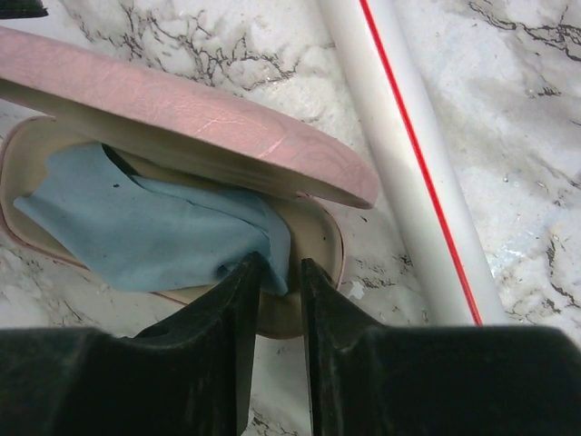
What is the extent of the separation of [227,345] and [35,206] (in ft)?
0.425

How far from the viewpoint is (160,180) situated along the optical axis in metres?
0.158

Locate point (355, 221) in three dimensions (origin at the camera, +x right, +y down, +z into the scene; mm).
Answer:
(27, 0, 154)

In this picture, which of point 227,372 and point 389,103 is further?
point 389,103

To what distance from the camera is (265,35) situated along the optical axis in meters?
0.160

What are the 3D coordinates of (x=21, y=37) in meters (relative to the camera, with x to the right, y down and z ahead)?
(-0.068, -0.046, 0.088)

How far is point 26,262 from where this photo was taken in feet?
0.604

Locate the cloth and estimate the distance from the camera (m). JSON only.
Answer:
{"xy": [163, 227], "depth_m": 0.152}

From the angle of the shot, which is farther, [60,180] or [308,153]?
[60,180]

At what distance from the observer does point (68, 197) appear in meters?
0.160

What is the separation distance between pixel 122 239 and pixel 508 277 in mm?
164

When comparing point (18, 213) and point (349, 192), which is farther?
point (18, 213)

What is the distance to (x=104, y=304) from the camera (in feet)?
0.578

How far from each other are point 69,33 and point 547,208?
0.236 metres

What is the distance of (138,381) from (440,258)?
4.12 inches

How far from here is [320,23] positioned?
0.156 m

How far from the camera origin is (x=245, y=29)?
0.531 ft

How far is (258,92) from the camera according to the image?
161 millimetres
